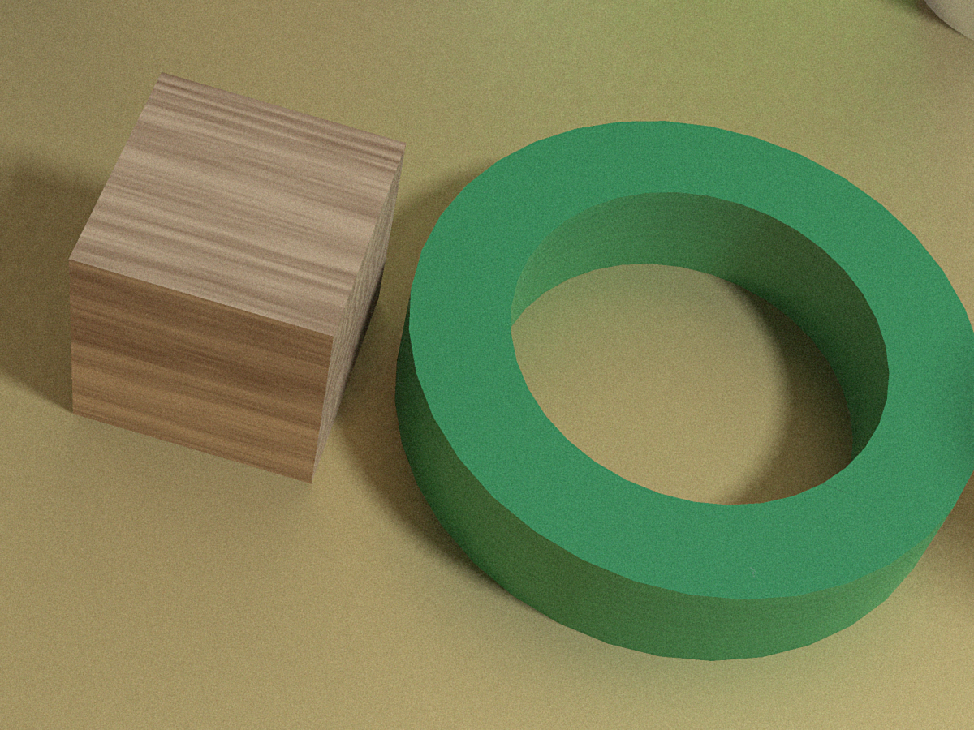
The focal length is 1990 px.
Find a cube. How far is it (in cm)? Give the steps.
Pixel: (230, 276)
Edge pixels: (175, 443), (274, 105)
Size in pixels = √((274 - 175)² + (443 - 105)²) = 352 px
True size ≈ 6.8 cm
Distance from the camera = focal length · true size / size in pixels = 1990 · 6.8 / 352 = 38.4 cm
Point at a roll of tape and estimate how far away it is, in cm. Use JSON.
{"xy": [623, 530], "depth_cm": 36.2}
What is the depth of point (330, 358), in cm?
35.3
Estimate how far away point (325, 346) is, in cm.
35.0
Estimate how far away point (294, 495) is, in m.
0.384
